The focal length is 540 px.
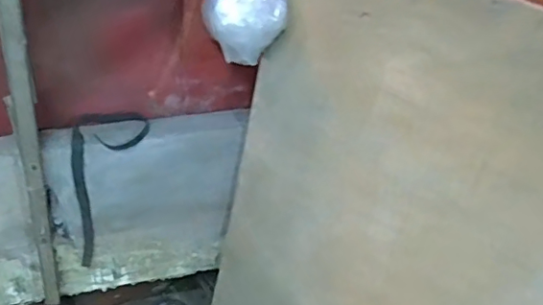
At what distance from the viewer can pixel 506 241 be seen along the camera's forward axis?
0.893m

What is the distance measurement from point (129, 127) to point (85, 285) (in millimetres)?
464

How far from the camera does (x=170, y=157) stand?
46.40 inches

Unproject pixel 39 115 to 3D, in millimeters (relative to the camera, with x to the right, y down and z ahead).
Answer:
(-502, -82, 1122)

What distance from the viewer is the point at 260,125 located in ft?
3.860

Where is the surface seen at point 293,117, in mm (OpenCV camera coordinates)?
(37, -66, 1103)

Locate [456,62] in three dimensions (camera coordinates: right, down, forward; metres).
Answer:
(0.264, -0.128, 0.873)

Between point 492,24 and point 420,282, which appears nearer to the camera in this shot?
point 492,24

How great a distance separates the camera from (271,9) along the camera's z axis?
97.9 cm

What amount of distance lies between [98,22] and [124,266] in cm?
61.2

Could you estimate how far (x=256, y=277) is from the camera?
134.4 cm

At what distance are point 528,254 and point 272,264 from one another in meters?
0.562

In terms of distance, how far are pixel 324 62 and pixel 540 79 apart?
0.331 m

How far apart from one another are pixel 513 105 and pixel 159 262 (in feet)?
2.947

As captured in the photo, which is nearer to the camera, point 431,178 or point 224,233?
point 431,178

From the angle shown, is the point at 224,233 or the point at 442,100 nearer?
the point at 442,100

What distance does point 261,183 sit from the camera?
123.0 cm

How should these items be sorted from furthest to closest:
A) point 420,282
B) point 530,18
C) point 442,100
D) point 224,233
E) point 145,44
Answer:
point 224,233, point 145,44, point 420,282, point 442,100, point 530,18

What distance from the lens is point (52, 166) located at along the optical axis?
1084 mm

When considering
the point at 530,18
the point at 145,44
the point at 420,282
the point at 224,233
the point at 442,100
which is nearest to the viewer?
the point at 530,18

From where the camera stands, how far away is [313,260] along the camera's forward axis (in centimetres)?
119.2

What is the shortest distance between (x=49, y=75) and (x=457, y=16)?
76.5 centimetres

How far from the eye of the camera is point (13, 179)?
1.067 metres
